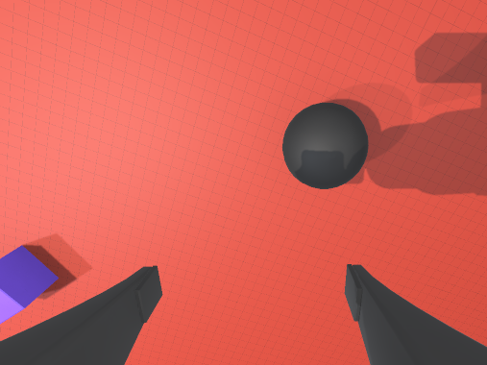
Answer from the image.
Question: Fingertip proximity: the ball @ (325, 145) or the point at (229, 317)? Tell me briefly.
Answer: That would be the ball @ (325, 145).

Question: In this picture, how far from the camera is the block @ (7, 287), in cm? Tell me briefly.
Answer: Approximately 26.0 cm.

Question: sideways + vertical offset from gripper axis to the block @ (7, 287)
Measure in cm. Tell me briefly.
Answer: Just 23.6 cm to the left and 9.6 cm down.

Question: How far ahead along the tool axis is the point at (43, 163) from the TCP, in cm? Tell me briefly.
Answer: Still 16.6 cm.

Question: Relative to where the hand is now, is the point at (43, 163) left or right? Tell me briefly.
Answer: Left for the point at (43, 163).

Question: In the tool frame, what's the up/down move from the current aim to the point at (43, 163), in cm? Tell me briefly.
Answer: Move 0.9 cm up.

